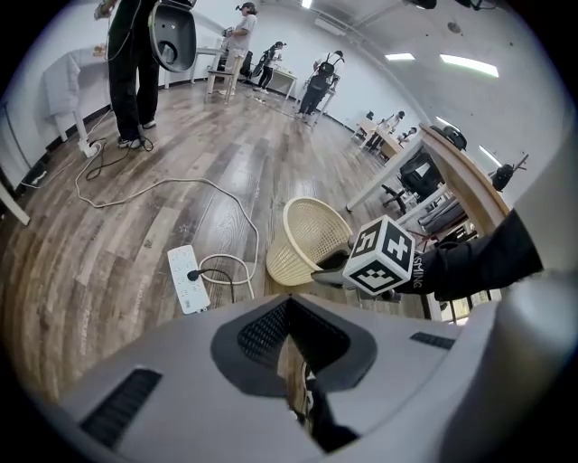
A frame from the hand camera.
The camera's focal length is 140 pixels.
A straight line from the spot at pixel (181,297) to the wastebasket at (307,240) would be 474 mm long.
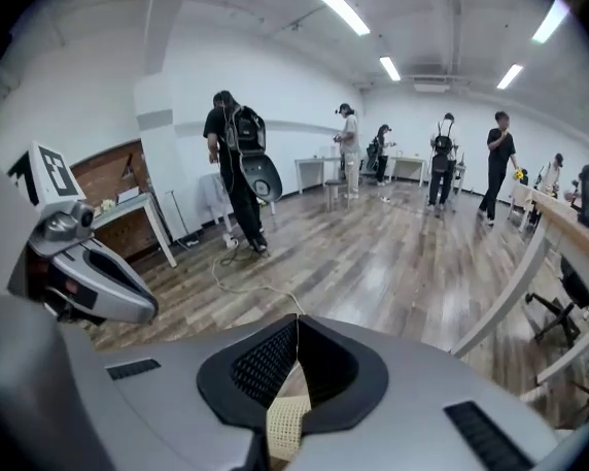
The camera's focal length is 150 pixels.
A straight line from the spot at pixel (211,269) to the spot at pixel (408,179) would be 6092 mm long.
